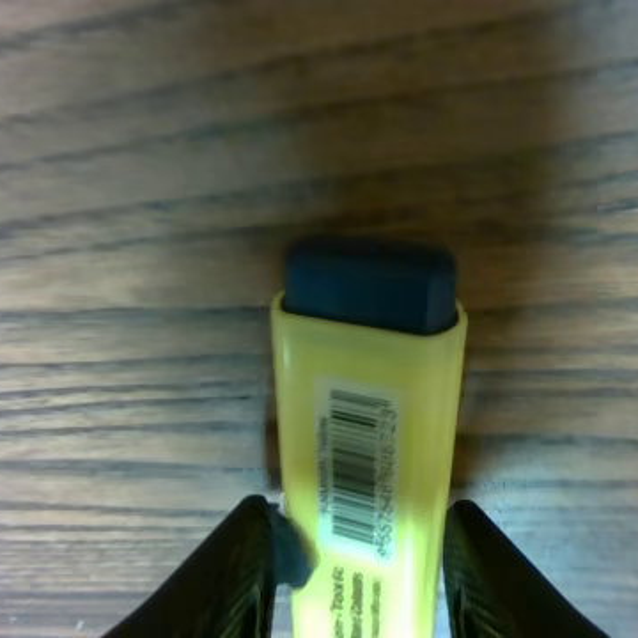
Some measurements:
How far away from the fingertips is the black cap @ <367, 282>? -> About 1.8 inches.
